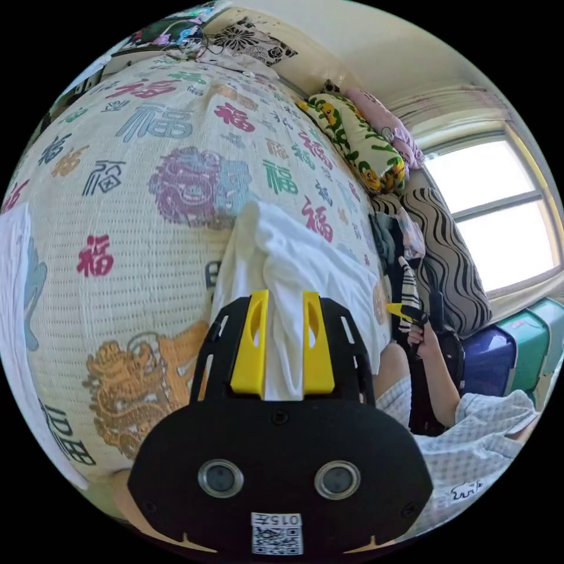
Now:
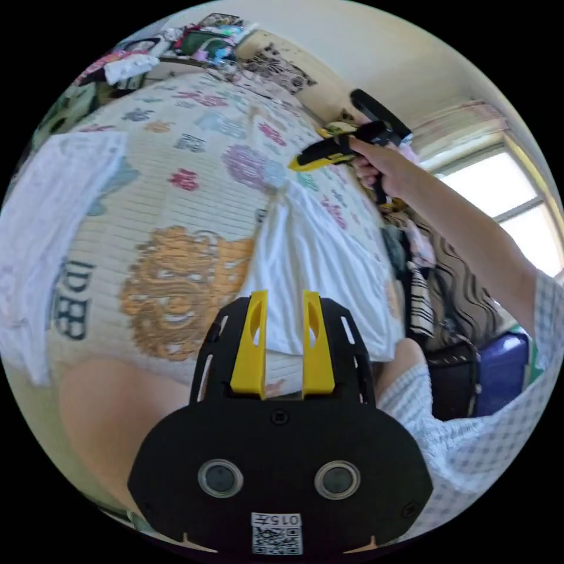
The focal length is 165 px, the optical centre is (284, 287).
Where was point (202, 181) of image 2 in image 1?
[118, 247]
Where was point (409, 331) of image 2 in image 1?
[396, 332]
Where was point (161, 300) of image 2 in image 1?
[133, 428]
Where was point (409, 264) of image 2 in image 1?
[400, 259]
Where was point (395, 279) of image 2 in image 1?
[383, 276]
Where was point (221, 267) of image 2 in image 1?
[174, 376]
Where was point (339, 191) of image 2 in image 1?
[324, 184]
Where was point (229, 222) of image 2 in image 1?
[168, 306]
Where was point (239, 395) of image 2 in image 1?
on the gripper
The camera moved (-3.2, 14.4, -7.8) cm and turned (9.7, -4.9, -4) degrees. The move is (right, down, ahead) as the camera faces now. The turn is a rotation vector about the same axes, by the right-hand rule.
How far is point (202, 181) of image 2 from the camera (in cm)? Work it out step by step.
Match in image 1: (118, 247)
Lens distortion: too large to triangulate
Estimated depth ≈ 22.6 cm
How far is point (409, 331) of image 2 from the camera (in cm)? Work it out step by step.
Match in image 1: (396, 332)
Lens distortion: too large to triangulate
Estimated depth ≈ 63.2 cm
